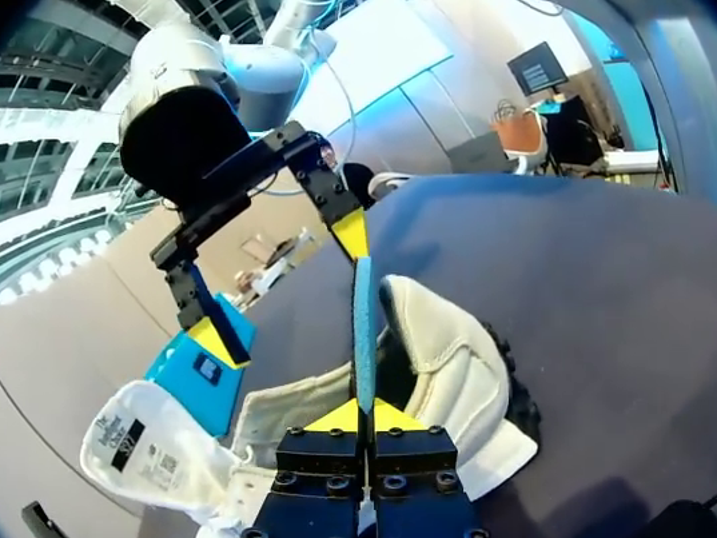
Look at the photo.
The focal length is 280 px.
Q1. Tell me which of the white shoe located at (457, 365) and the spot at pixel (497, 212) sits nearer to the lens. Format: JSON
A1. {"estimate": "white shoe located at (457, 365)"}

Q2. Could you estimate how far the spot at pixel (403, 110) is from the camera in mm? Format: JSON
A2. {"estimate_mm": 1854}

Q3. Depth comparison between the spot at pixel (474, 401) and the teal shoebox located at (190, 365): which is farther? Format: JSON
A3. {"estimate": "teal shoebox located at (190, 365)"}

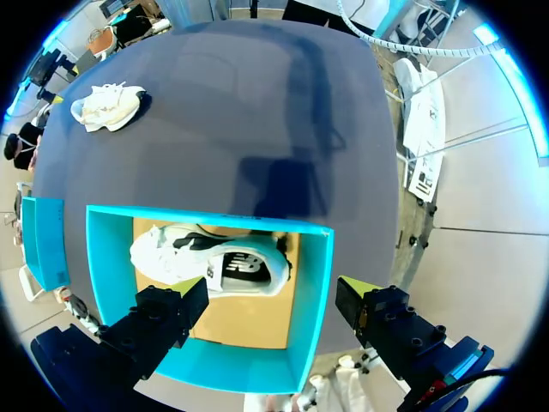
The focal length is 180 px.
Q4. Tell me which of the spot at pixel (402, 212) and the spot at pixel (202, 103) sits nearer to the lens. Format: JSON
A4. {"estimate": "spot at pixel (202, 103)"}

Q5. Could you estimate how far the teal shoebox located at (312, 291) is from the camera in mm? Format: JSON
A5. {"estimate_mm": 231}

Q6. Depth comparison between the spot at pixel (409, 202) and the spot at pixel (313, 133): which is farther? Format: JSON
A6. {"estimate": "spot at pixel (409, 202)"}

